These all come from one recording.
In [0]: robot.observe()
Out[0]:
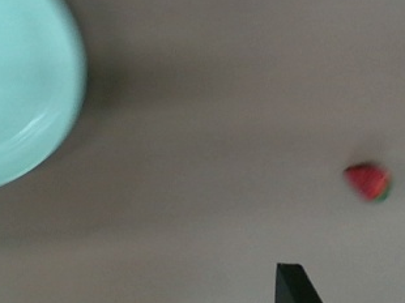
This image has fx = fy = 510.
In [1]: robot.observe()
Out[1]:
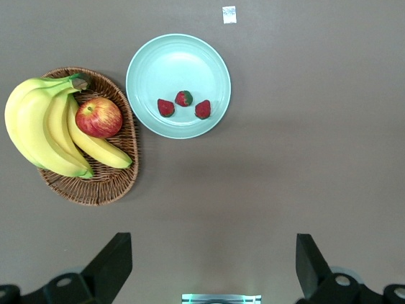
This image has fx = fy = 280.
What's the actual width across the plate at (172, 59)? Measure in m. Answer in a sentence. It's about 0.20 m across.
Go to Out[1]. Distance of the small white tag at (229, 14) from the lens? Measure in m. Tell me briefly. Around 0.52 m.
